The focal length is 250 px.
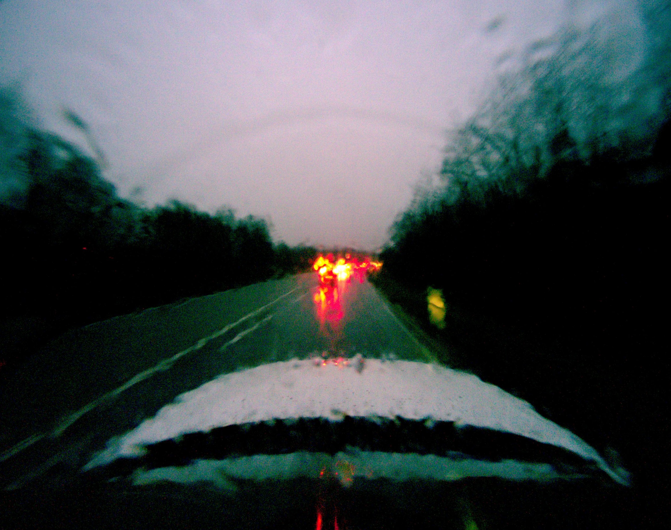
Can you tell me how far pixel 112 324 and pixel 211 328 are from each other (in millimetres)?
2685

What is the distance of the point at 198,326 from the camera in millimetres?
6436

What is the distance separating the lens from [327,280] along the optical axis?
21.0 meters

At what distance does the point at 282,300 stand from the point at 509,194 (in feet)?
35.7

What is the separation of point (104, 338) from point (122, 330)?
695mm

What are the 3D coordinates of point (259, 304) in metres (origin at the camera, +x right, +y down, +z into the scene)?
(-3.16, 1.58, 9.88)

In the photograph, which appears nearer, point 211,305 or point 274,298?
point 211,305

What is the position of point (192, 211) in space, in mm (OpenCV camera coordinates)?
(-13268, -4604, 22555)

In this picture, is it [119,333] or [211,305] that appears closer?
[119,333]

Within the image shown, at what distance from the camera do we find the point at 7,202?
502 inches

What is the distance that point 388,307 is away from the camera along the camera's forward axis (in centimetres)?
912

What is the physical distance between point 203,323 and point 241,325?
1.01 m

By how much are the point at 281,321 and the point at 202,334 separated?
6.42ft

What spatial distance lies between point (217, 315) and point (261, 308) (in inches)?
61.6

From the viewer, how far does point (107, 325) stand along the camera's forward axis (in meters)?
6.52

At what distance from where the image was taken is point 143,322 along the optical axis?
6.79m

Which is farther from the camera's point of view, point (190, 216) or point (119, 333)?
point (190, 216)

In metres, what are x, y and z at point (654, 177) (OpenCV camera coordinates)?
(15.56, -4.19, 12.45)

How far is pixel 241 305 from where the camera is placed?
9.63 meters

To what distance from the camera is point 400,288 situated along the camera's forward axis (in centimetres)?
1572

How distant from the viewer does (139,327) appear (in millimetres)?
6320

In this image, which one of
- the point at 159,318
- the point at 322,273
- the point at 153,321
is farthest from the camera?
the point at 322,273

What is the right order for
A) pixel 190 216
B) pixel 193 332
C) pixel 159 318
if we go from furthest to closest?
pixel 190 216 > pixel 159 318 > pixel 193 332
